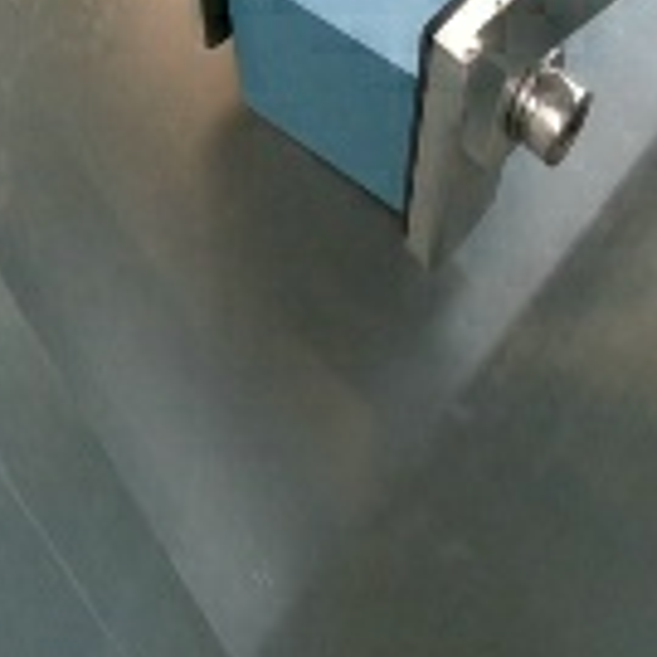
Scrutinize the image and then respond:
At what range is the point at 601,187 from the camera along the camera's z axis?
159 millimetres

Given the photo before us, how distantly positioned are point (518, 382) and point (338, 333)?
0.038 meters

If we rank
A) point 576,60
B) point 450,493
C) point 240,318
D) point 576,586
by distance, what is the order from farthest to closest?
point 576,60, point 240,318, point 450,493, point 576,586

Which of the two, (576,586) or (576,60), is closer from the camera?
(576,586)

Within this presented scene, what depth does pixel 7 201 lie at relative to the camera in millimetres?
157

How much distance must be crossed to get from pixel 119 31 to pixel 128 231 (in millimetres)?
42

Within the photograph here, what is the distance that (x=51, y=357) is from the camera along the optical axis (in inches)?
5.73

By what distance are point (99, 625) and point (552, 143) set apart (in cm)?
8.4

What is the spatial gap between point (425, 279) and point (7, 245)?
3.38 inches

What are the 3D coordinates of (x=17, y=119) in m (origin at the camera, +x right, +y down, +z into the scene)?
(-0.070, -0.035, 0.164)

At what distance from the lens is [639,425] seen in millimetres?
102

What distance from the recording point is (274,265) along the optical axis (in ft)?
0.502

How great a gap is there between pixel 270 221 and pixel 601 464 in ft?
0.258

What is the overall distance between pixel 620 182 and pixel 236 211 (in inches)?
3.17

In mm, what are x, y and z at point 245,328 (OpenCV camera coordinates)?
(-16, 0, 148)

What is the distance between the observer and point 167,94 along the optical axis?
16.7cm

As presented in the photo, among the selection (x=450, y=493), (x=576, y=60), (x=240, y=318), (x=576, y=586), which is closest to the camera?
(x=576, y=586)

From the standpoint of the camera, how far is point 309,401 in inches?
5.65

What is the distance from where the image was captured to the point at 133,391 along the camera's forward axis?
0.144 metres

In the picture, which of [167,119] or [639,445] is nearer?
[639,445]

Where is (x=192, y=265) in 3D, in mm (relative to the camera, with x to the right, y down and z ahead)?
(-28, -10, 153)

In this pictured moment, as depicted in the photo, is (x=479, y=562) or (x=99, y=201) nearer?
(x=479, y=562)

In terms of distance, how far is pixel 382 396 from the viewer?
144mm
